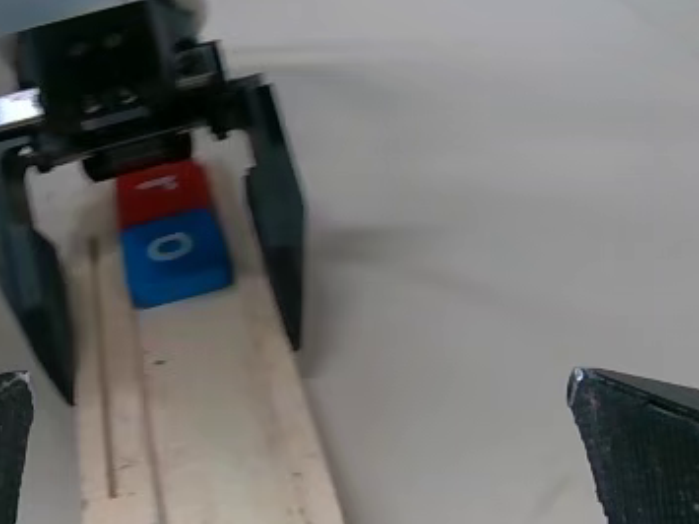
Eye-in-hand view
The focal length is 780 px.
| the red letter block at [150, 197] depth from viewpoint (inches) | 10 |
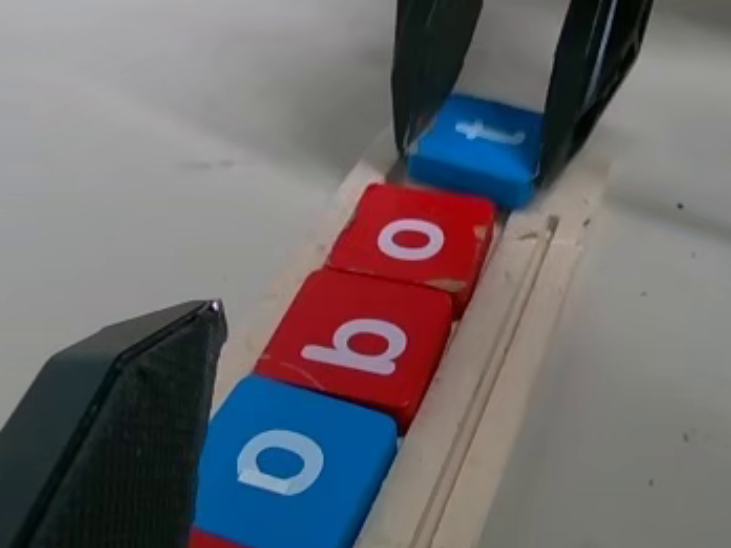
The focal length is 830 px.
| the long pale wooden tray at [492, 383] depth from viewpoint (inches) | 6 |
